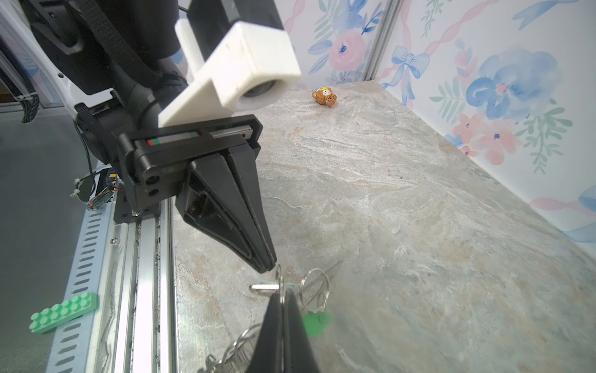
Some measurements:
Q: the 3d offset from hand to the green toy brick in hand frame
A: 10.8 in left, 6.2 in down and 4.0 in forward
